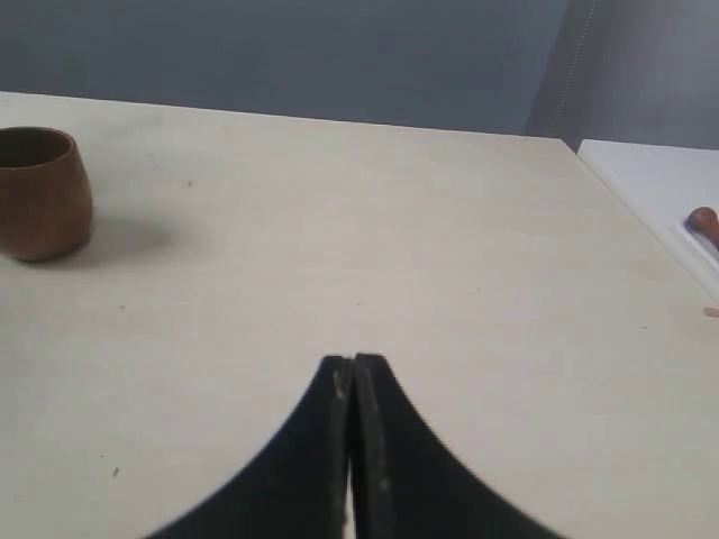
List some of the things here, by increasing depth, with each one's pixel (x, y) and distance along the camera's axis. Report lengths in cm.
1. brown wooden bowl: [46, 200], 36.2 cm
2. brown wooden spoon: [703, 220], 51.4 cm

